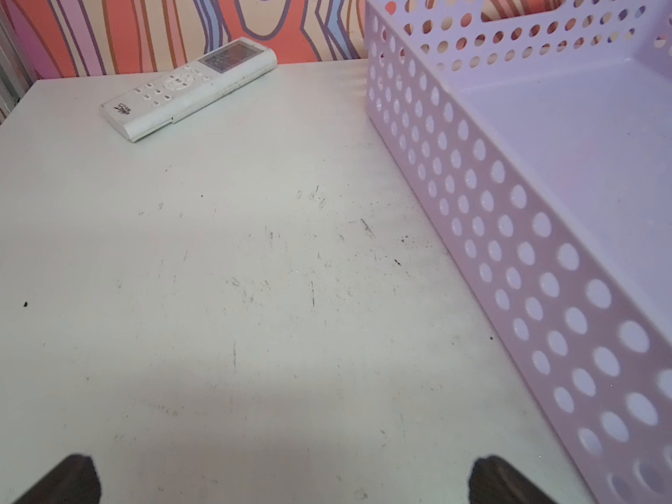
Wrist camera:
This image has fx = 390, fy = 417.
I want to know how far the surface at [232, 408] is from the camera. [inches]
6.9 in
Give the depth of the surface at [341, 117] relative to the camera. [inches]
12.7 in
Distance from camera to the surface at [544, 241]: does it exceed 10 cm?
yep
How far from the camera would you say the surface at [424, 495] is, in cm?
16.0 cm
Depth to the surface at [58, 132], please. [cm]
30.9 cm
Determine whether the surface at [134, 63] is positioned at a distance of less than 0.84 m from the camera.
yep
